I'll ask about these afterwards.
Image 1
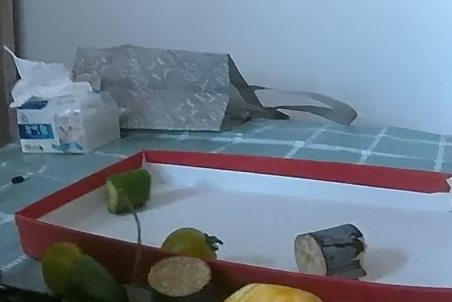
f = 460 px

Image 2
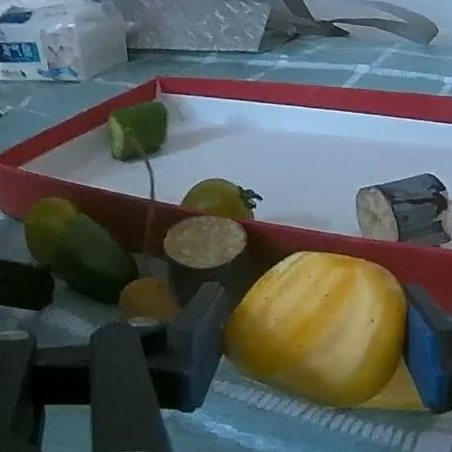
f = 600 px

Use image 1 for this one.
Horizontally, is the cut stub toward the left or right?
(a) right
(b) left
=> (a)
